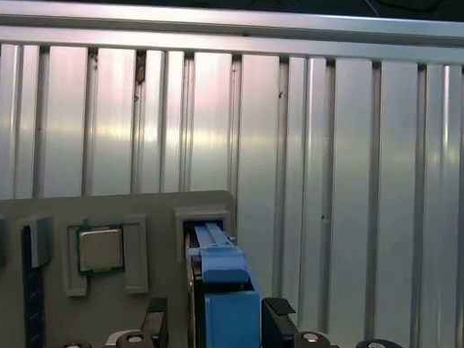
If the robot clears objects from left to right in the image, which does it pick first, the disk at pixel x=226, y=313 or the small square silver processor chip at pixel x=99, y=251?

the small square silver processor chip

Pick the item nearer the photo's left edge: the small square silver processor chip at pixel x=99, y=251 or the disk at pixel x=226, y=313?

the small square silver processor chip

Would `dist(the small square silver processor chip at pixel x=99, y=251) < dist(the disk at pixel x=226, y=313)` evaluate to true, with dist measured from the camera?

no

